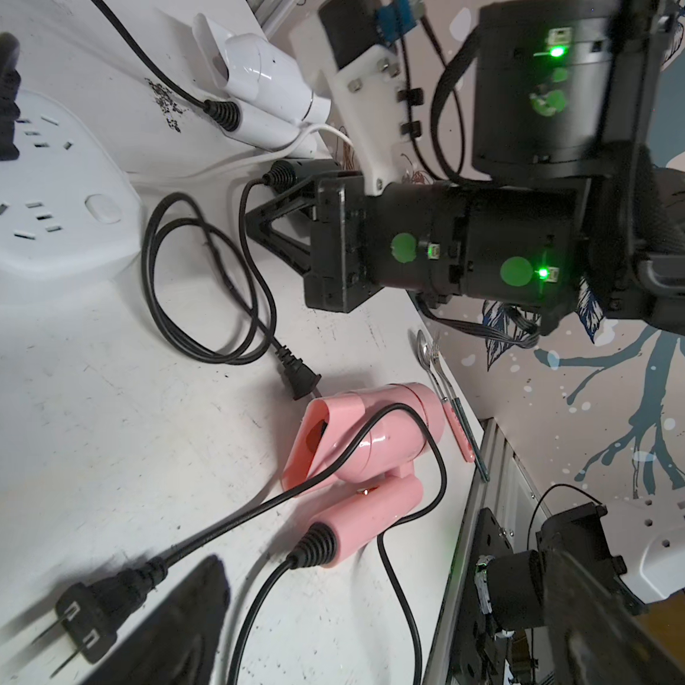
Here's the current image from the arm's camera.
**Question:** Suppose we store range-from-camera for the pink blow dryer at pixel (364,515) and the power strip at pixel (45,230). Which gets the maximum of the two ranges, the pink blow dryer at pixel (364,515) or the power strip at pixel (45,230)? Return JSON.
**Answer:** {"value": "the pink blow dryer"}

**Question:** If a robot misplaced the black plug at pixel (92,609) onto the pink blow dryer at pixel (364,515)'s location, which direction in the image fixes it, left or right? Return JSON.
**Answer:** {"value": "left"}

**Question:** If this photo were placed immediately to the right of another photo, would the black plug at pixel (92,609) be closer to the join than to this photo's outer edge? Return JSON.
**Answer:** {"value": "yes"}

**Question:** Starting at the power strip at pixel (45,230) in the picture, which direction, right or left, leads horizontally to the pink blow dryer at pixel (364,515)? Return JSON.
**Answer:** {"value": "right"}

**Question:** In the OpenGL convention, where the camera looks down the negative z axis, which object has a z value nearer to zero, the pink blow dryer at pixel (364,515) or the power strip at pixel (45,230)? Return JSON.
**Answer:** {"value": "the power strip"}

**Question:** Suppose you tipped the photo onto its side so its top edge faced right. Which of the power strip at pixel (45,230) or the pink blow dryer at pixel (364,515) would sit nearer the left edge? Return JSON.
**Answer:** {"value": "the pink blow dryer"}

